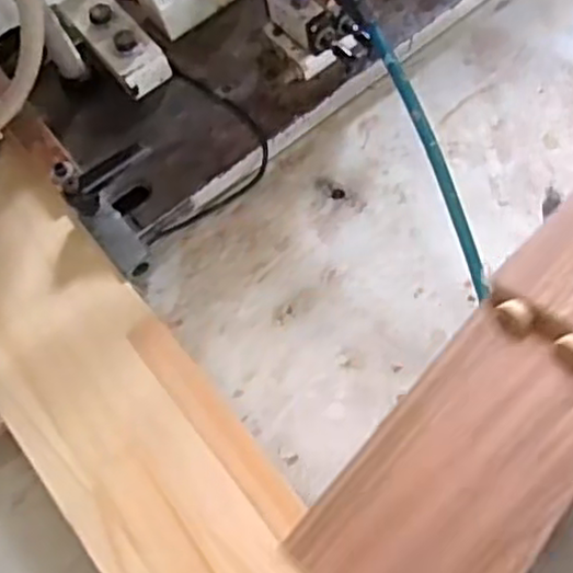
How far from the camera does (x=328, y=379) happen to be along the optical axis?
1.858ft

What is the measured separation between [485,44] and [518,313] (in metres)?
0.331

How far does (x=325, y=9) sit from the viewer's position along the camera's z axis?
589mm

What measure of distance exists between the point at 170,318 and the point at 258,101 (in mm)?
199

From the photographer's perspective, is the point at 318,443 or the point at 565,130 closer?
the point at 318,443

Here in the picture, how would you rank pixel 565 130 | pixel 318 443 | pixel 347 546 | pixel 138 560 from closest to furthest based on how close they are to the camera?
pixel 347 546, pixel 138 560, pixel 318 443, pixel 565 130

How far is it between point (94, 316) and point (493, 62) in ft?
1.305

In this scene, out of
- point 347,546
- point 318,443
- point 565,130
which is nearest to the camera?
point 347,546

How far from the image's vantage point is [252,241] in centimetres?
62.6

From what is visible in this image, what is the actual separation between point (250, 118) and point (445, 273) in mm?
206

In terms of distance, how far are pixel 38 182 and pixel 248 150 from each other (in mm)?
167

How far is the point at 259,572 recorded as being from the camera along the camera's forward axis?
484 mm

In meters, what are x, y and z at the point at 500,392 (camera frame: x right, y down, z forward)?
(0.118, 0.059, 0.412)

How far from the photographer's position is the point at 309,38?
0.594 m

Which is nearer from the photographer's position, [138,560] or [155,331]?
[138,560]

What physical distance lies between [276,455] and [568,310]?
0.766ft

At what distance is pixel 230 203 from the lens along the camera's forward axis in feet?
2.091

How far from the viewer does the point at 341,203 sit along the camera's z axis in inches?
24.38

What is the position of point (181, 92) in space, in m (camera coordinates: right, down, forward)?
(-0.090, -0.168, 0.652)

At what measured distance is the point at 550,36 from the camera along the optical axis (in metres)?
0.646

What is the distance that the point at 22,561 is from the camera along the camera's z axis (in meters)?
0.549

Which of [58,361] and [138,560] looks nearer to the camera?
[138,560]

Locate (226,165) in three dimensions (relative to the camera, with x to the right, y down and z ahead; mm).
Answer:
(-50, -101, 633)
